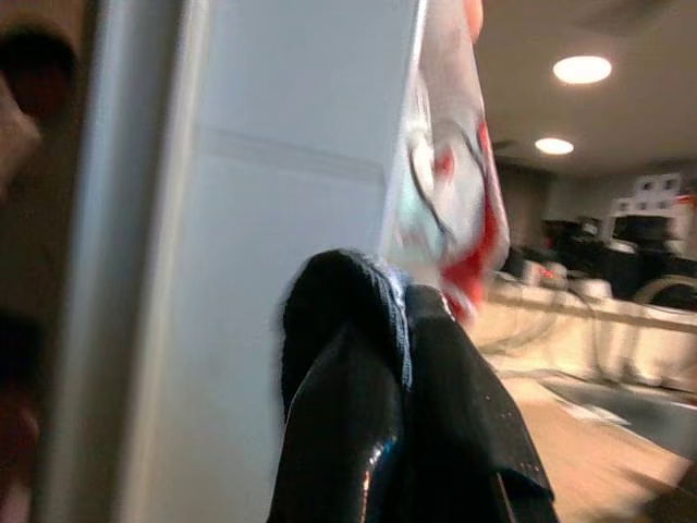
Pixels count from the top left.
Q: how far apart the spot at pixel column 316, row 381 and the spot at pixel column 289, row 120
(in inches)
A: Looks like 9.5in.
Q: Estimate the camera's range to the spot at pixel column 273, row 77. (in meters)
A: It's about 0.271m away.
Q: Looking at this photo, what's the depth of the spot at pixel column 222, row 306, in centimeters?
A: Depth: 27.9cm.
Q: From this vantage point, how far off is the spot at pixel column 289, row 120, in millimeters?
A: About 277mm from the camera.
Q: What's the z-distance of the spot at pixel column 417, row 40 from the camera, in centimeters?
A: That's 29.8cm.
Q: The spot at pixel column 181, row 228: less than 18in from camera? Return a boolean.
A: true
